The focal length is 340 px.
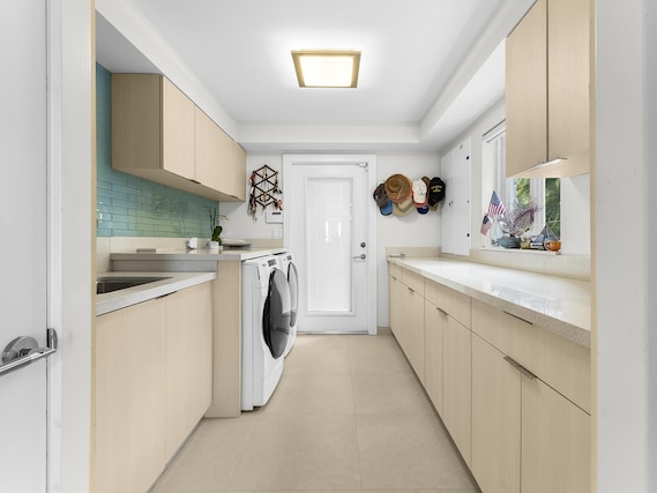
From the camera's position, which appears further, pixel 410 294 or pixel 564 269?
pixel 410 294

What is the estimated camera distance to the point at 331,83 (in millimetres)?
2563

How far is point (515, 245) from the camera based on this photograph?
2373 mm

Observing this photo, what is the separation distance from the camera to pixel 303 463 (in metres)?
1.63

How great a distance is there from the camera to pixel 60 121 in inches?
28.1

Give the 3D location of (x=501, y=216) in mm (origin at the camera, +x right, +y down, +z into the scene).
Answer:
(1297, -224, 2535)

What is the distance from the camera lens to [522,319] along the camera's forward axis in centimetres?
100

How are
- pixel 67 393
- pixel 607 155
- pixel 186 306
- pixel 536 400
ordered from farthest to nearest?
pixel 186 306, pixel 536 400, pixel 67 393, pixel 607 155

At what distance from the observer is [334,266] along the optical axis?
155 inches

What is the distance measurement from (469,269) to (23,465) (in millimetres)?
2219

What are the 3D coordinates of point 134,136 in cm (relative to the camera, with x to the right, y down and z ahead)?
(-117, -66, 211)

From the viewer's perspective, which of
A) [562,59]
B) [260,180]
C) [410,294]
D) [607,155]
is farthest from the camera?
[260,180]

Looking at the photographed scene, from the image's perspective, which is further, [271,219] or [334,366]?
[271,219]

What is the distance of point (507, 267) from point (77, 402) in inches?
96.4

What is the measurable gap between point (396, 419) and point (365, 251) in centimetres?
212

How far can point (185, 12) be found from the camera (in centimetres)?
183

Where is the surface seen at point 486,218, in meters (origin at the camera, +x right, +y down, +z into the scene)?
(1.30, -0.23, 2.78)

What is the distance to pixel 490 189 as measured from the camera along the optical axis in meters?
2.84

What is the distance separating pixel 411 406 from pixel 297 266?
2.09 meters

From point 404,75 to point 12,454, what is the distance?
272cm

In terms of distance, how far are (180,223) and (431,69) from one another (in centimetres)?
238

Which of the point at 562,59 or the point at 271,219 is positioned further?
the point at 271,219

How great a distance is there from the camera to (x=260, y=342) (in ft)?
7.00
